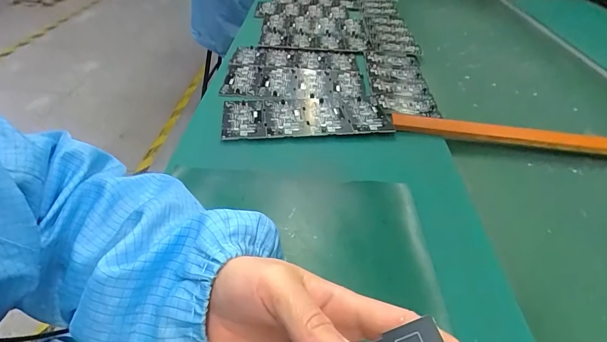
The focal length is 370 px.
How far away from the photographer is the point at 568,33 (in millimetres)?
998

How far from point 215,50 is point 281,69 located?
4.058 feet

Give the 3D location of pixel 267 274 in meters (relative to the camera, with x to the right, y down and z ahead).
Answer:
(-0.018, 0.052, 0.183)

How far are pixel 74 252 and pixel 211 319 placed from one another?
0.12 metres

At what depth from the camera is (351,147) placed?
1.576 feet

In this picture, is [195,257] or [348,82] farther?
[348,82]

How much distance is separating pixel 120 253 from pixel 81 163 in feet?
0.39

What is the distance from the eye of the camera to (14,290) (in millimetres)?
231

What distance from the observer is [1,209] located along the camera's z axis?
0.686 ft

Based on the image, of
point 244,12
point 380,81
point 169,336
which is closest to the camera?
point 169,336

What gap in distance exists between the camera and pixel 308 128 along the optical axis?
0.48 metres

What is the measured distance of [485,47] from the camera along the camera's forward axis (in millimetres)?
758

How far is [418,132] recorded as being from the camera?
506 mm

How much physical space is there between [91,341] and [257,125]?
12.81 inches

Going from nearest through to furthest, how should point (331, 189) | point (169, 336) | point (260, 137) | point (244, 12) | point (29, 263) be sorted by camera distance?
point (169, 336) → point (29, 263) → point (331, 189) → point (260, 137) → point (244, 12)

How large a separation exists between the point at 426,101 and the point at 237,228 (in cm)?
44.2

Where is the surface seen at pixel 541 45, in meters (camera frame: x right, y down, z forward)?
(0.483, -0.254, 0.745)

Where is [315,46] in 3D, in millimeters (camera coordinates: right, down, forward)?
(23, -245, 724)

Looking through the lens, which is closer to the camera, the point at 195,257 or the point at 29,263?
the point at 195,257

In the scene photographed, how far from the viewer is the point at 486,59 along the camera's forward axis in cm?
76.8

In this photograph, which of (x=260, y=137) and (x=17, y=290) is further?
(x=260, y=137)

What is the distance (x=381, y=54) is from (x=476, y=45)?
0.735 ft

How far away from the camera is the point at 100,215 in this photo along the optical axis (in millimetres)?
265
